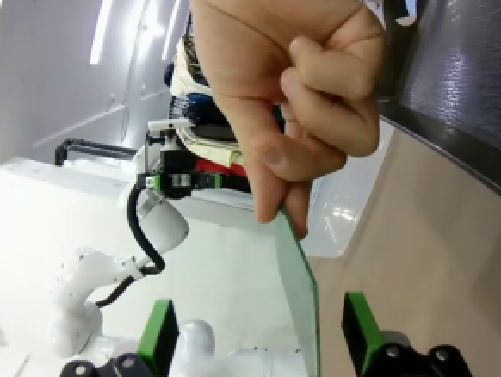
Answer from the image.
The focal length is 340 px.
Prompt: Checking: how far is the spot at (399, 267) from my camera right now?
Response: About 14.2 inches from the camera.

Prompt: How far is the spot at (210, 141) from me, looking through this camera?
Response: It's 69.3 inches away.

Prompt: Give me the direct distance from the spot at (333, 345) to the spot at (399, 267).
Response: Estimated: 7.8 inches.

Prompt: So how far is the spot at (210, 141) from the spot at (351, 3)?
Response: roughly 64.8 inches

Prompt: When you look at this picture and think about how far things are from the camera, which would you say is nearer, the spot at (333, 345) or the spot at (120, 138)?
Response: The spot at (333, 345) sits closer.

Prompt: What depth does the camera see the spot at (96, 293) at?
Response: 79.4 inches.

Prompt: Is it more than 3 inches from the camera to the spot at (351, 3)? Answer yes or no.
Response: yes

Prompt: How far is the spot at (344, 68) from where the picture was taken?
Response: Its depth is about 5.6 inches.

